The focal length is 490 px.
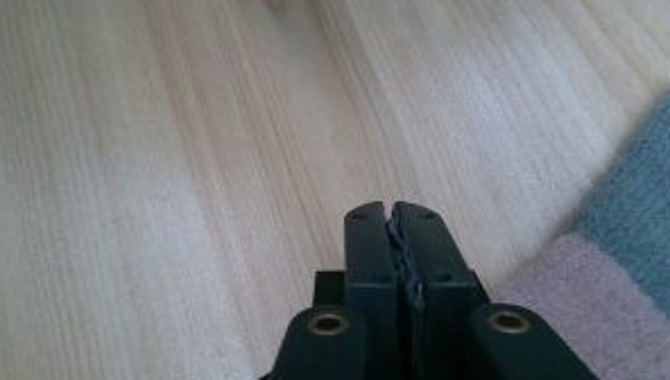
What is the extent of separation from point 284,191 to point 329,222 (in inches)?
0.65

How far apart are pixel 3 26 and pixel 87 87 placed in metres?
0.042

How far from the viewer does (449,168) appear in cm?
14.3

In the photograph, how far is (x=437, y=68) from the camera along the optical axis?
0.504 feet

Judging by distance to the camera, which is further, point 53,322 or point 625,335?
point 53,322

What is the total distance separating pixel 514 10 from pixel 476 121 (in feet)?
0.137

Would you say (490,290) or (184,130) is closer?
(490,290)

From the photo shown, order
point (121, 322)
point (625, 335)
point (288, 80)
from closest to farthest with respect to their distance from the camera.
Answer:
point (625, 335), point (121, 322), point (288, 80)

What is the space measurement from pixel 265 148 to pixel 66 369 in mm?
82

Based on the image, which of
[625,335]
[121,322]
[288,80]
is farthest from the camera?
[288,80]

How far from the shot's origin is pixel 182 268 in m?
0.139

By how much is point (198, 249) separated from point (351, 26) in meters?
0.086

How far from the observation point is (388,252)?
0.073m

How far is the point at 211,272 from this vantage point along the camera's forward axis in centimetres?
13.8

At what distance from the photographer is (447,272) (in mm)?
65

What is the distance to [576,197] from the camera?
13.7 cm

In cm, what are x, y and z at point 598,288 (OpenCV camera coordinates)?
(6.4, 2.4, 11.6)

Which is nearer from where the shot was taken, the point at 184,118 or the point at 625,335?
the point at 625,335

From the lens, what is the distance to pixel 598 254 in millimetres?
119

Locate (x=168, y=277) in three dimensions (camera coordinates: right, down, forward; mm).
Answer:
(-47, 25, 139)

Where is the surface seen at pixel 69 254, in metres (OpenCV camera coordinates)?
(-0.077, 0.019, 0.144)

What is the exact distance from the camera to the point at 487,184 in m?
0.140

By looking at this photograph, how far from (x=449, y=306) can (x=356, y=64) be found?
0.109 metres
